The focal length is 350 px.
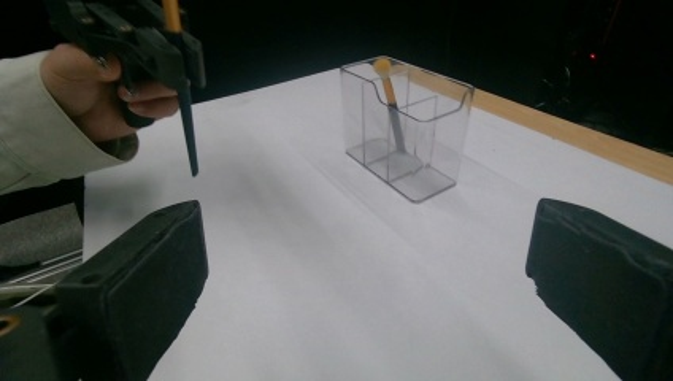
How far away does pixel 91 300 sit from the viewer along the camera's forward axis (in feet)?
0.167

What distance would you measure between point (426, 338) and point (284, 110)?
0.393 m

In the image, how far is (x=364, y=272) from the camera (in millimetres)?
269

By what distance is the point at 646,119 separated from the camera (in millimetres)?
1401

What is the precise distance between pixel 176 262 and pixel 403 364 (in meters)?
0.183

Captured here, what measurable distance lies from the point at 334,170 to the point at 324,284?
155 mm

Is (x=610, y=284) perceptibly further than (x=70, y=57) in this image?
No

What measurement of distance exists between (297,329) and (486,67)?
159.9cm

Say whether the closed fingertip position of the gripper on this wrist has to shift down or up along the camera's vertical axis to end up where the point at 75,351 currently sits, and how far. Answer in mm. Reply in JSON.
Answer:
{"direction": "down", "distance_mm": 17}

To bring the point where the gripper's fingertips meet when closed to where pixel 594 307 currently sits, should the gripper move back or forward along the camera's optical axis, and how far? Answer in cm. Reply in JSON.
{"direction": "back", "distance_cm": 4.3}

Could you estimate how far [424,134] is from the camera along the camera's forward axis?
292 millimetres

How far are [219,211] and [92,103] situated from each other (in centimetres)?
13.8

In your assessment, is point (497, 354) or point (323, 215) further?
point (323, 215)

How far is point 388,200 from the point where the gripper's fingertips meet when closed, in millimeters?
229

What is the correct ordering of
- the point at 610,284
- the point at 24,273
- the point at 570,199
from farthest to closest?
the point at 24,273 > the point at 570,199 > the point at 610,284

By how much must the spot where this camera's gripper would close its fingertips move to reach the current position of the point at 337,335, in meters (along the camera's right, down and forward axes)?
(-0.008, 0.090, 0.116)

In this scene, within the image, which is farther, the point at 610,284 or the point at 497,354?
the point at 497,354

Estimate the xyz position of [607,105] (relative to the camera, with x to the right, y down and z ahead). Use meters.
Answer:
(1.232, -0.386, 1.556)

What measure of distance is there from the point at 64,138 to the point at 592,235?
352 millimetres

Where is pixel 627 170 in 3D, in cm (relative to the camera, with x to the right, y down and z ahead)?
(30.2, -2.0, 35.4)

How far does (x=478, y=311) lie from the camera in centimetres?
23.6

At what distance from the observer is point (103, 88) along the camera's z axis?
281mm

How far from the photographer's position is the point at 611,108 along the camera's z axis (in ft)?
5.034

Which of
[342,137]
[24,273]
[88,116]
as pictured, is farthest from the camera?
[24,273]

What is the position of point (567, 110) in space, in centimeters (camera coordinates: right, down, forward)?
(115.3, -39.9, 170.7)

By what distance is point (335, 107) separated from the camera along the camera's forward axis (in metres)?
0.520

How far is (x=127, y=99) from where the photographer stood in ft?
0.870
